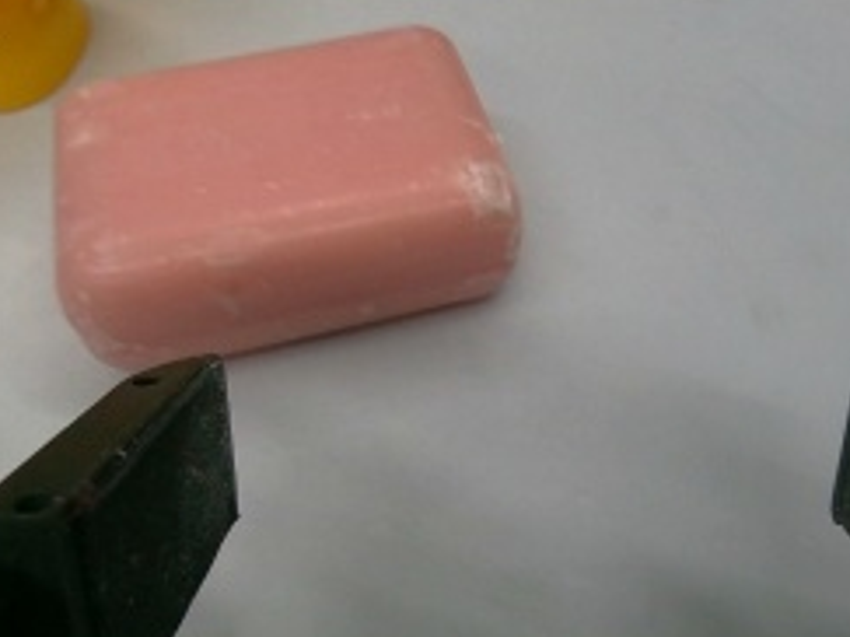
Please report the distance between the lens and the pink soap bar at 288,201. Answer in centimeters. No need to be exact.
12

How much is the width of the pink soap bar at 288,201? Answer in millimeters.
74

